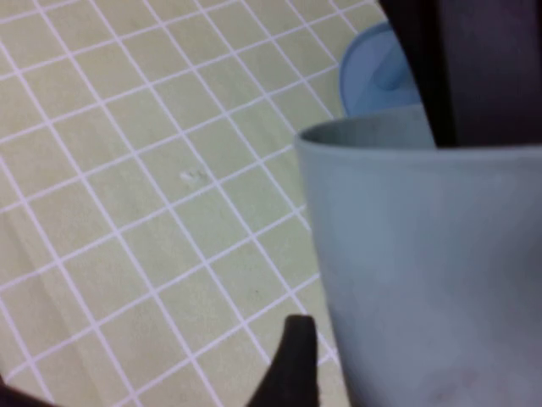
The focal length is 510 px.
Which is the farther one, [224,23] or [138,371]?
[224,23]

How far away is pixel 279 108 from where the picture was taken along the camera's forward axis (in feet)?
1.386

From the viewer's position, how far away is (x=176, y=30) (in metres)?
0.427

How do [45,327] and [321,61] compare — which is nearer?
[45,327]

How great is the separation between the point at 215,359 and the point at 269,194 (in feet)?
0.427

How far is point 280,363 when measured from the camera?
96 millimetres

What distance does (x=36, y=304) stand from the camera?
1.051 ft

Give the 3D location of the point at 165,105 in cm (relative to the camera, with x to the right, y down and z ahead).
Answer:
(-7.8, -8.3, 40.5)

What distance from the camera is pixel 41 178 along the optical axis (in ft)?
1.167

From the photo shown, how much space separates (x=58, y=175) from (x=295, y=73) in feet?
0.682

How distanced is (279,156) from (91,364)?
0.666 ft

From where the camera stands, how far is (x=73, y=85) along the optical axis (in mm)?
393

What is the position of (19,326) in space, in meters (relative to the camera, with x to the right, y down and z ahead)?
(-0.148, 0.071, 0.311)

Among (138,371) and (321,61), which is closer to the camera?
(138,371)

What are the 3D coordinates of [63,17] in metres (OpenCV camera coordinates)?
(-0.160, -0.153, 0.411)

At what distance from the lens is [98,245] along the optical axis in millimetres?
347

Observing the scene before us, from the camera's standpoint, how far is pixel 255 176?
1.302 ft

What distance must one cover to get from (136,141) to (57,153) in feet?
0.186

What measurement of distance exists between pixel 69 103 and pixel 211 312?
0.623 feet

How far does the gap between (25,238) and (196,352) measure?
0.133m

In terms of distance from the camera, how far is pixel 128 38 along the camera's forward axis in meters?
0.415
